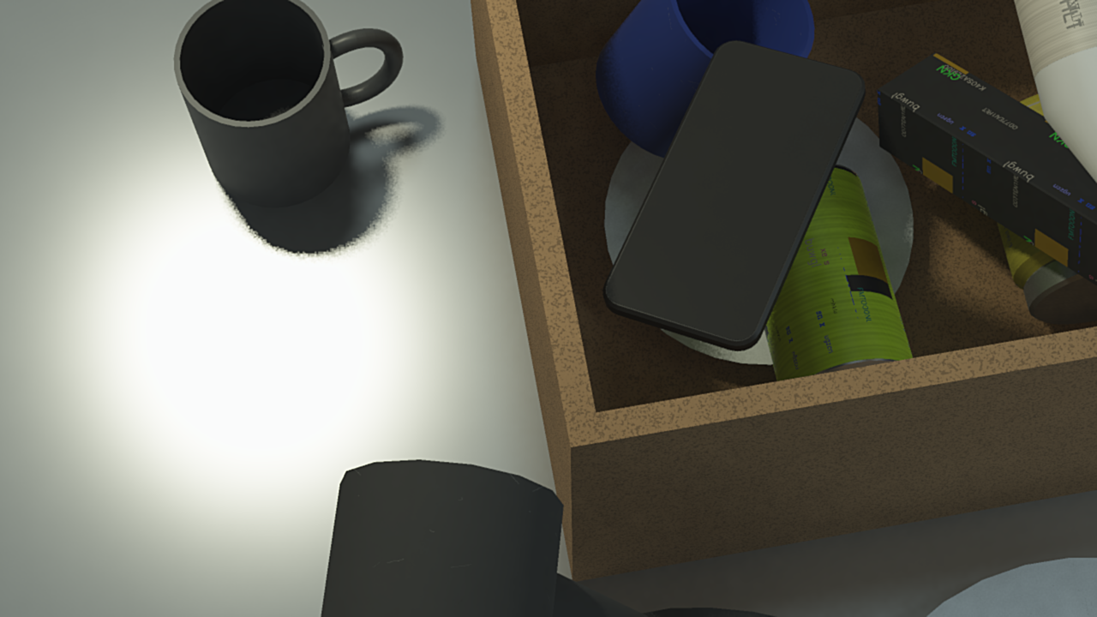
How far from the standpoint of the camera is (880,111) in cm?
105.2

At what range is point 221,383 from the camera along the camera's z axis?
3.533 ft

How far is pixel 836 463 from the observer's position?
3.017 feet

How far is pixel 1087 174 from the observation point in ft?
3.21

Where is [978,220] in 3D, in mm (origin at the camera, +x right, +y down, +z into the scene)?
(228, -47, 1101)

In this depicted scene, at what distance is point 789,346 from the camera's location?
99.8 cm

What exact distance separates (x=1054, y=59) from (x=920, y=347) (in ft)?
0.65

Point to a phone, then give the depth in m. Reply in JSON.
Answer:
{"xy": [734, 195], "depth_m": 0.922}

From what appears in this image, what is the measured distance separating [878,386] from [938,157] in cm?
22.8

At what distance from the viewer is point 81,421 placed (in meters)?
1.07

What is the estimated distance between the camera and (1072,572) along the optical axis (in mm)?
1012

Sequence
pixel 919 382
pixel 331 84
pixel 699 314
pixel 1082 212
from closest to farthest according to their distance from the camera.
pixel 919 382 < pixel 699 314 < pixel 1082 212 < pixel 331 84

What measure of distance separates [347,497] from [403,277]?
367 mm

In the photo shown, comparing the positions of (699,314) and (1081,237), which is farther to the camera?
(1081,237)

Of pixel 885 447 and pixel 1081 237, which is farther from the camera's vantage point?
pixel 1081 237

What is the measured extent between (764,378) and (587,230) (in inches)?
4.84

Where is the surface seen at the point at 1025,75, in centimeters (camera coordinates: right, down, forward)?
(26.0, -12.7, 113.2)

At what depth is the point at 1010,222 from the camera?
1010 millimetres
